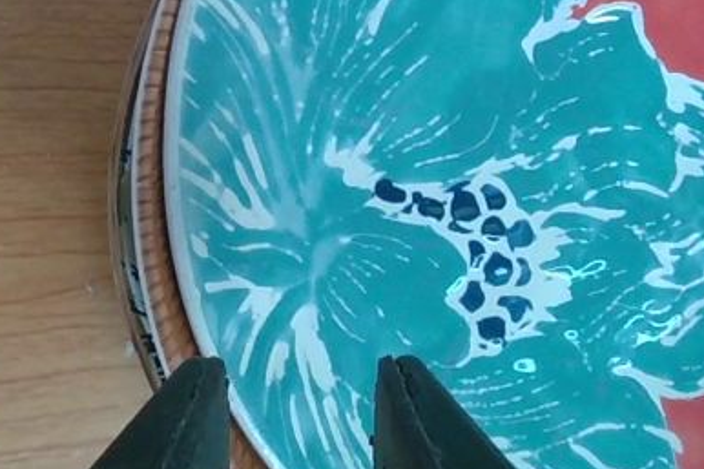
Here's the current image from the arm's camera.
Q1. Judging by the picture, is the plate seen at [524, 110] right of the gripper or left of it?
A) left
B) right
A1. B

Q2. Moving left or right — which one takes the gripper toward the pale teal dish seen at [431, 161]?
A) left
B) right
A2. B

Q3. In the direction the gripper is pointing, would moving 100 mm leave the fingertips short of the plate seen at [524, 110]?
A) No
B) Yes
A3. A

